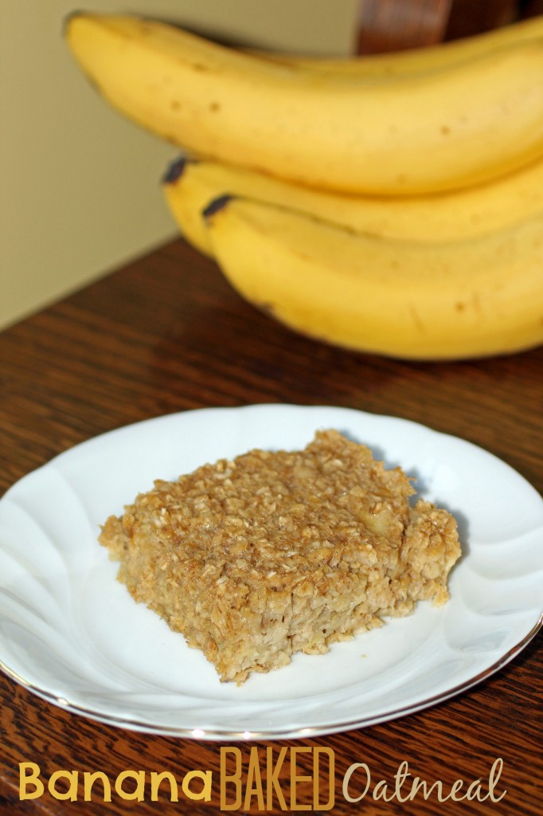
Tell me the distance from the viewpoint to pixel 263,470. Answer in a sentence.
That's 16.5 inches.
What's the depth of pixel 506,314 in this frame? Tell me briefly.
Depth: 19.8 inches.
Find the distance between the baked oatmeal square and the camera. Tell me briefly.
Close to 14.9 inches.
Give me the depth of pixel 219,646. Tell me briefly.
14.7 inches from the camera.
How far into the scene is pixel 2,573, counting from the camera? Answer in a sentence.
It's 15.8 inches away.
Q: distance between pixel 219,646 and the baked oatmeal square seen at 283,552? Tell me briefly.
About 1.1 inches.
